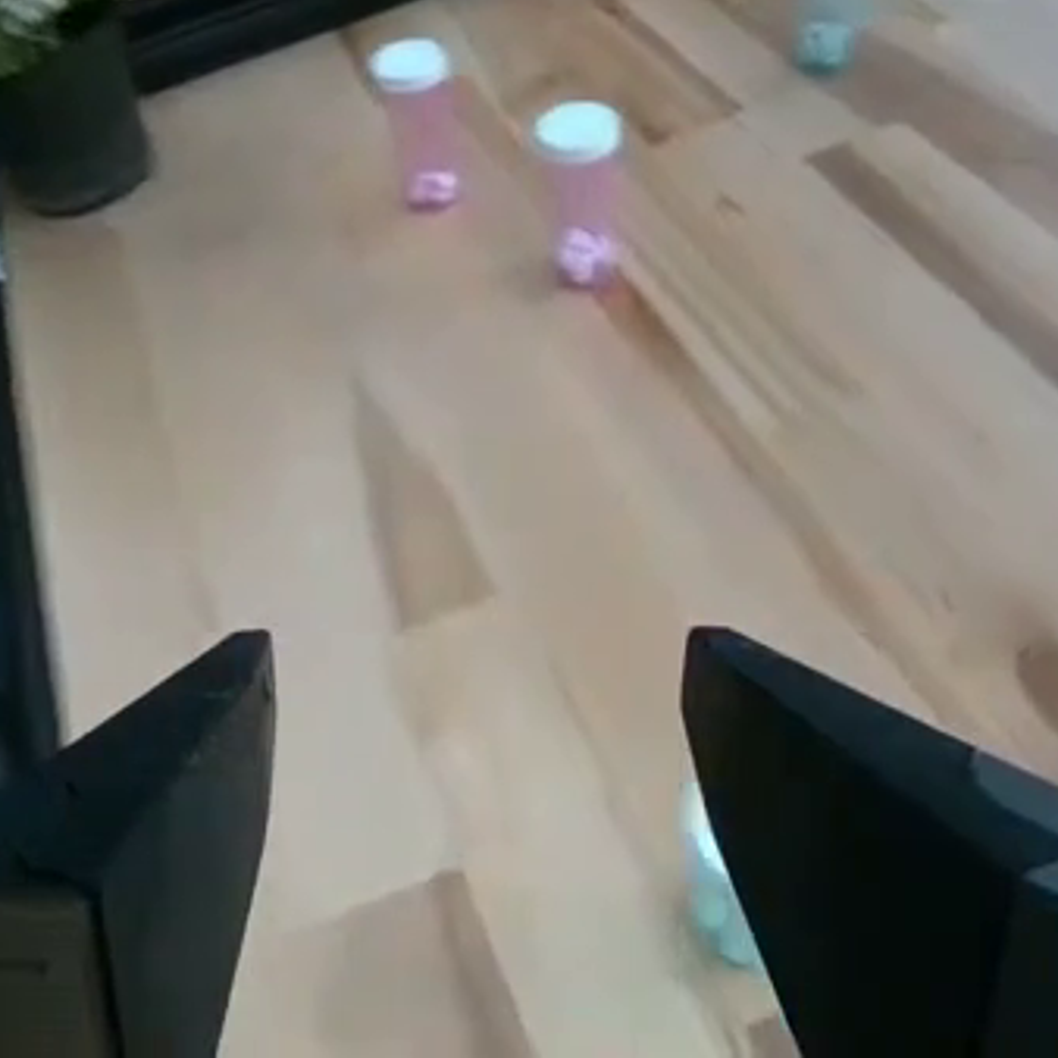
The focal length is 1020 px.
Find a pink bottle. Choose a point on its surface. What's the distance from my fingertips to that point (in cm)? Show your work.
Where the fingertips would meet: pixel (498, 666), depth ~ 10.9 cm
Pink bottle: pixel (411, 67), depth ~ 37.5 cm
Ahead = object depth - fingertip depth = 37.5 - 10.9 = 26.6 cm
Right of the fingertips ~ -0.6 cm
Down from the fingertips ~ -17.7 cm
Straight-line distance = sqrt(ahead**2 + right**2 + down**2) = sqrt(26.6**2 + (-0.6)**2 + (-17.7)**2) = 32.0 cm
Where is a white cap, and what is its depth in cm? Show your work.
Pixel: (577, 133)
Opposite edges: (533, 133), (621, 133)
Size in the image = 621 - 533 = 88 px
Physical size ~ 2.8 cm
Distance from the camera = focal length * physical size / size in the image = 1020 * 2.8 / 88 = 32.5 cm
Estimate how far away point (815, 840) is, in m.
0.079
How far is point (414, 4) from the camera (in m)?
0.532
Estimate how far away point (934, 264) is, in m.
0.349
